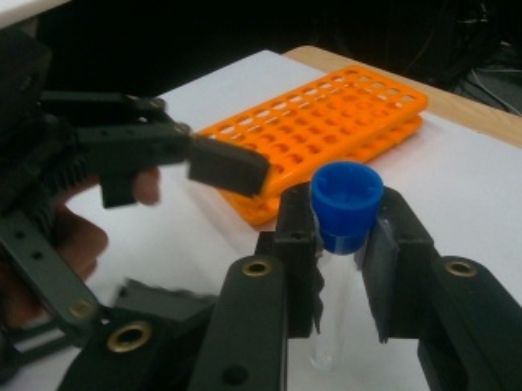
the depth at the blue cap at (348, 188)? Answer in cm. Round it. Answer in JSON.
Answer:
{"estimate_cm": 9}
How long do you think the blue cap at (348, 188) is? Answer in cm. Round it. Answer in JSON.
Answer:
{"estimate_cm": 2}
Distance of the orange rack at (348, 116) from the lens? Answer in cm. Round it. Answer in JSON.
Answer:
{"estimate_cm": 38}
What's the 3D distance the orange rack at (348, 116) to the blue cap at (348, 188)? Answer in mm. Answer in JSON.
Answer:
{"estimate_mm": 308}
